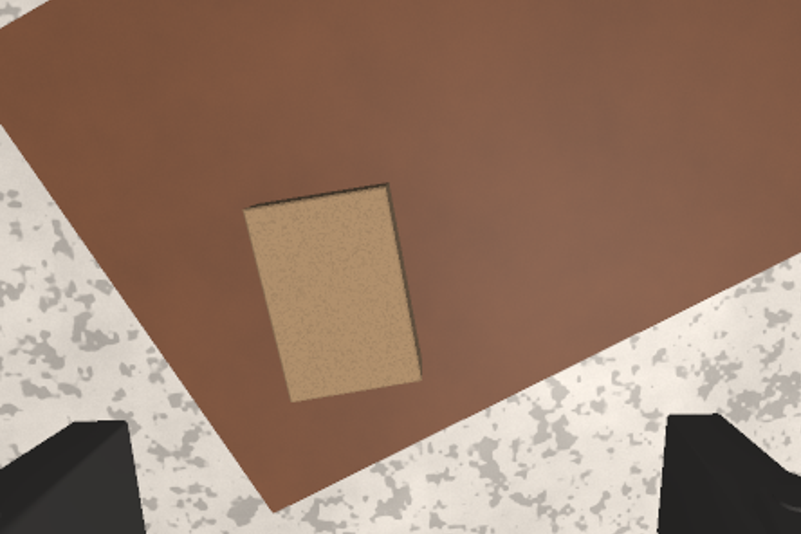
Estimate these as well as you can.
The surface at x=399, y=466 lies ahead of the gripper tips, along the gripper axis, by fourteen centimetres.
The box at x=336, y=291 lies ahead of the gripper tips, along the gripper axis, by twelve centimetres.
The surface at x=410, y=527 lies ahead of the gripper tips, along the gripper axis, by fourteen centimetres.
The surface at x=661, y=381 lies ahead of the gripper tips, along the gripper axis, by fifteen centimetres.
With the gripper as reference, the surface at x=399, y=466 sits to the left.
